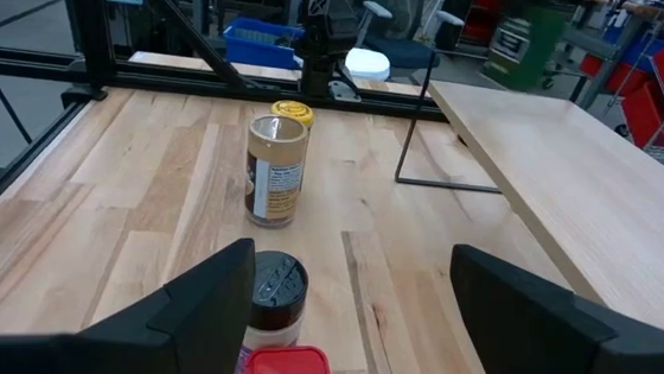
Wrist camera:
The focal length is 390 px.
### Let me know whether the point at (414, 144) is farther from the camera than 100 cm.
No

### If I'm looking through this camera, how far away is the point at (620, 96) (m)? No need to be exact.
2.96 m

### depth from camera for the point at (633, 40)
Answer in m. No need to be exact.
2.89 m

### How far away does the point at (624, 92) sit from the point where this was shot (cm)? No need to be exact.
293 cm

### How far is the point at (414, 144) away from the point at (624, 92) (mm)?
3120 mm

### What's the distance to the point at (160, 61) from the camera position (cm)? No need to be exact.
74 cm

